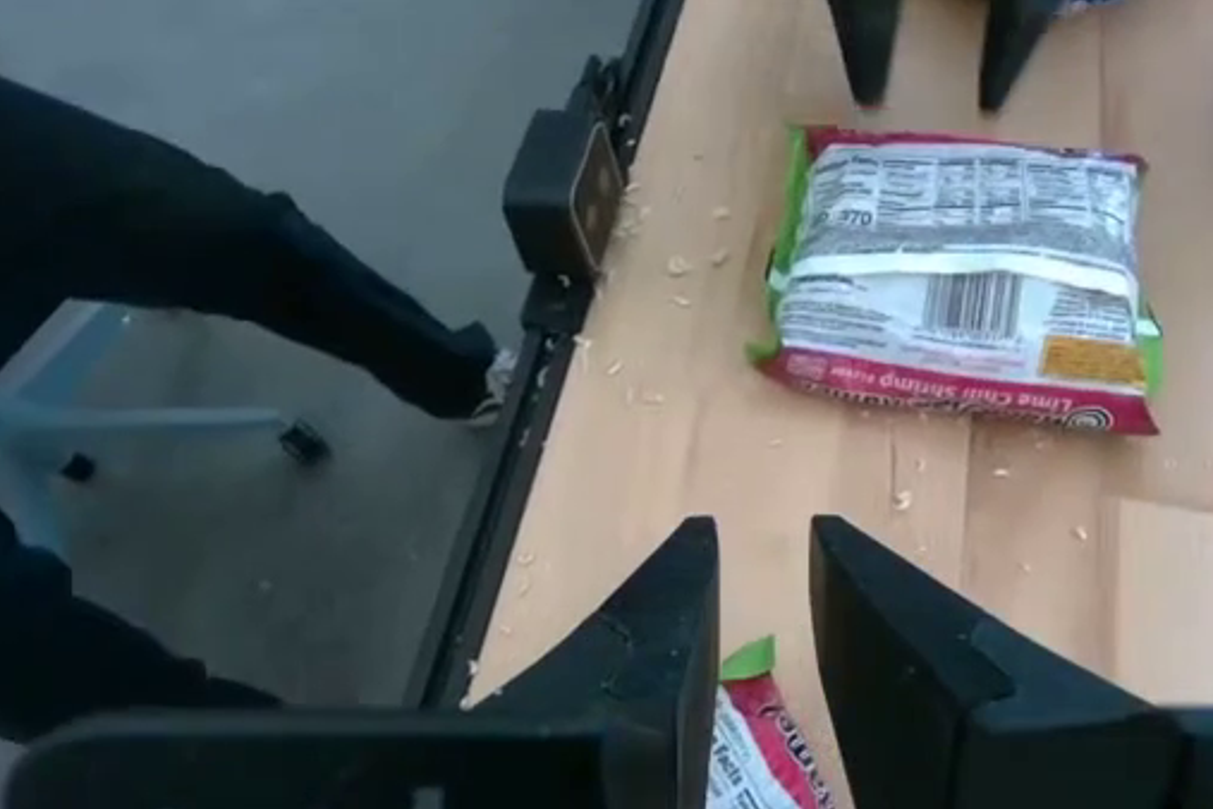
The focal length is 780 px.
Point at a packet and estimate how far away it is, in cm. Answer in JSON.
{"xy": [955, 302], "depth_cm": 26.0}
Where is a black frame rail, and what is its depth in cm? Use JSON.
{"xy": [584, 135], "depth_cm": 27.5}
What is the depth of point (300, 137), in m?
1.362
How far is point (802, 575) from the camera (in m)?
0.262
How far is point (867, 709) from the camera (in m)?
0.083
